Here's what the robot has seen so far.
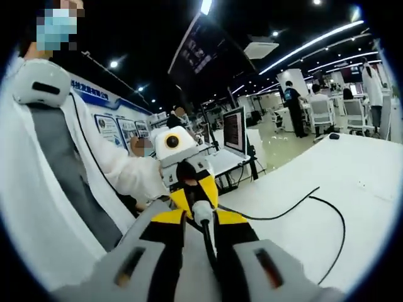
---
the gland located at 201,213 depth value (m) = 0.13
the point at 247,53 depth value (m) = 2.45
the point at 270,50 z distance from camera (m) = 2.29
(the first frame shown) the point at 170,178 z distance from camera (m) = 0.21
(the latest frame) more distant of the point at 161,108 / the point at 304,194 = point at 161,108
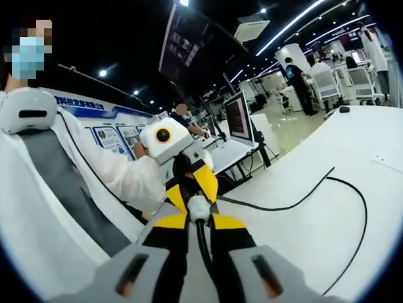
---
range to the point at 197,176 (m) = 0.16
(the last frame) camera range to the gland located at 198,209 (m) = 0.12
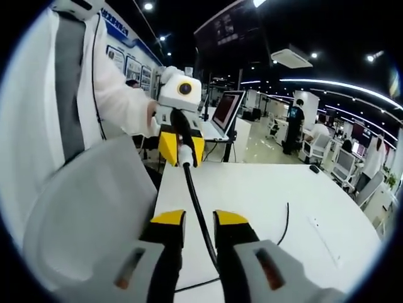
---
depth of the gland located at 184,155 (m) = 0.17
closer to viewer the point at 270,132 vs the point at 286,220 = point at 286,220
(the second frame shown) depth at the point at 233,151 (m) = 0.68
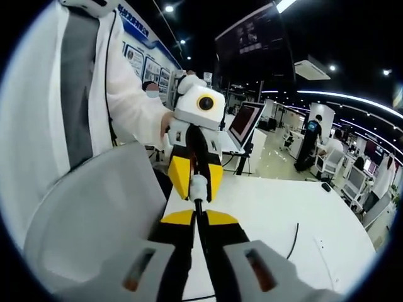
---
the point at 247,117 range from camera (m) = 0.65
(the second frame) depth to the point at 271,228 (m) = 0.33
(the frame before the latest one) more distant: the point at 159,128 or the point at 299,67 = point at 299,67
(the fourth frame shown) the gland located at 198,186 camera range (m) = 0.13
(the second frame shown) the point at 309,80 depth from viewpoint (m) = 2.30
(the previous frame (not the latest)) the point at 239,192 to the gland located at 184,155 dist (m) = 0.41
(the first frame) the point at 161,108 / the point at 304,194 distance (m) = 4.99
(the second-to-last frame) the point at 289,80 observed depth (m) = 3.80
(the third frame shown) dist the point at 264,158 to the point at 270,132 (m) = 1.91
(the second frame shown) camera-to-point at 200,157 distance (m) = 0.19
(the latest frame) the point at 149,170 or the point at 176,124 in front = point at 176,124
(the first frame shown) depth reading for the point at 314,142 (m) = 2.22
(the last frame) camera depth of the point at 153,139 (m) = 0.28
